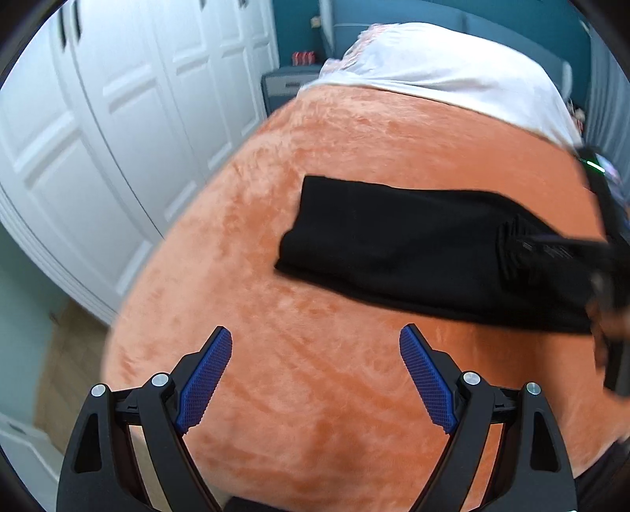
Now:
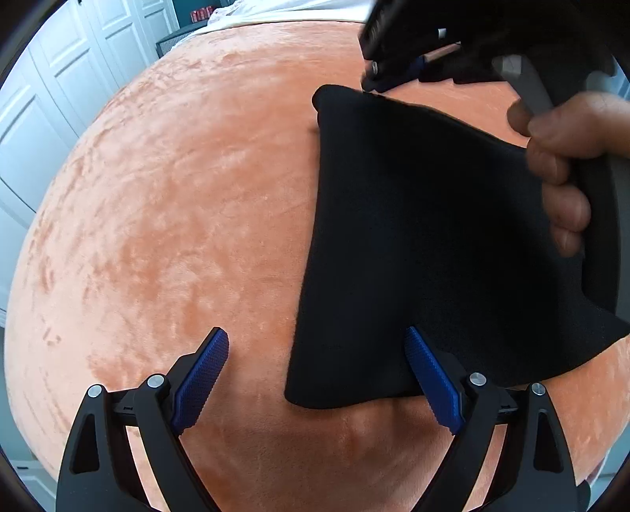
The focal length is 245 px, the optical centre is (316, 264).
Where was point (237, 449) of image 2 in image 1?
[506, 357]
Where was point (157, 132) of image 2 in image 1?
[385, 176]
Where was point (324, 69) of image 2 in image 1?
[474, 162]
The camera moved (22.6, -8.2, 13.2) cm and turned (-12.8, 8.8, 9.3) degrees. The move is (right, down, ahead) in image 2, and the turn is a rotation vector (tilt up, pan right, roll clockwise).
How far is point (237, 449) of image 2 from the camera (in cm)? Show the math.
In image 1: (506, 357)
Lens distortion: too large to triangulate
Depth by eye ≈ 10.2 cm
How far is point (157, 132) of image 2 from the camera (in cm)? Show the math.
In image 1: (385, 176)
Lens distortion: too large to triangulate
Depth by eye ≈ 22.3 cm
